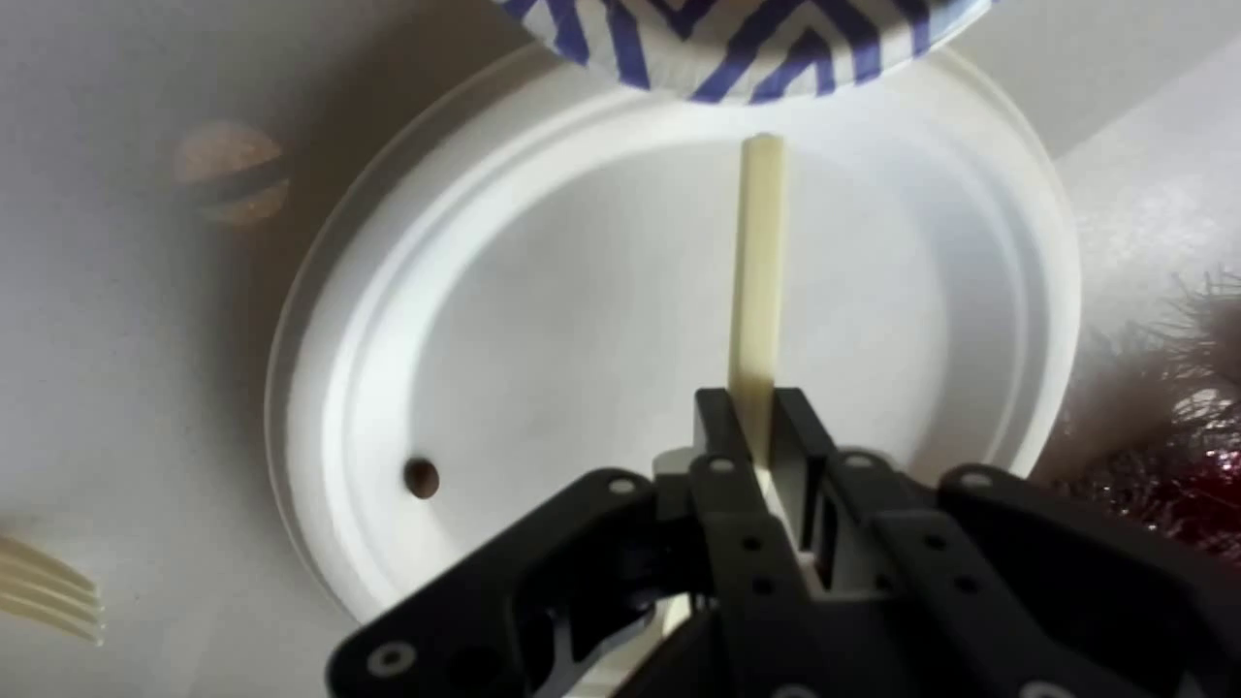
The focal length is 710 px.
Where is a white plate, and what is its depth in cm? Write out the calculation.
Pixel: (501, 342)
Edges: (270, 374), (1062, 199)
Size in pixels = √((1062 - 270)² + (374 - 199)²) = 811 px
Physical size ≈ 20.0 cm
Distance = focal length × physical size / size in pixels = 710 × 20.0 / 811 = 17.5 cm
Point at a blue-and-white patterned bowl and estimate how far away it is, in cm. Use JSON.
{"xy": [709, 49], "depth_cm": 12.8}
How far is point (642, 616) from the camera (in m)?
0.124
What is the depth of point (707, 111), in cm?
16.9
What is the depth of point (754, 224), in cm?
15.1
